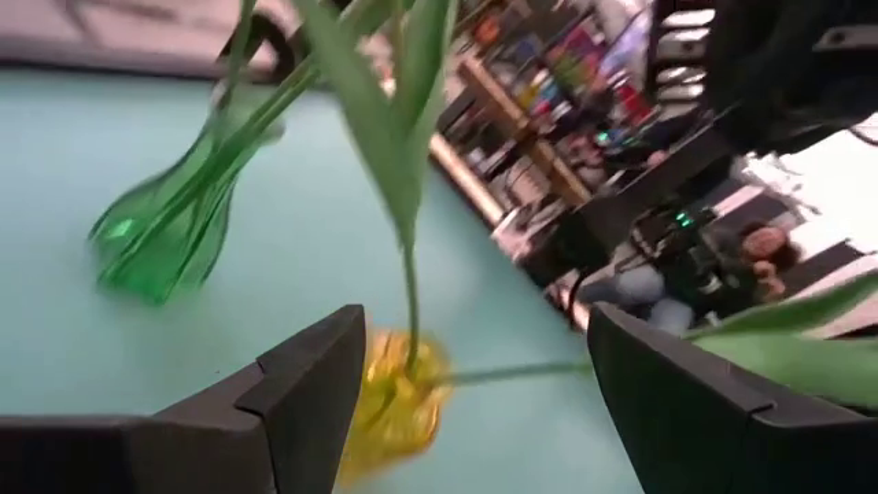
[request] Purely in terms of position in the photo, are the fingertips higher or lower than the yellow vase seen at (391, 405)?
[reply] higher
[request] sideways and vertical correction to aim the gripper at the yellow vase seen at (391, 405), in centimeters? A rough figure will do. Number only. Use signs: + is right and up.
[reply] [-4, -9]
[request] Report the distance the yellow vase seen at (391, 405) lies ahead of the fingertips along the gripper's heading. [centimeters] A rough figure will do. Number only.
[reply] 9
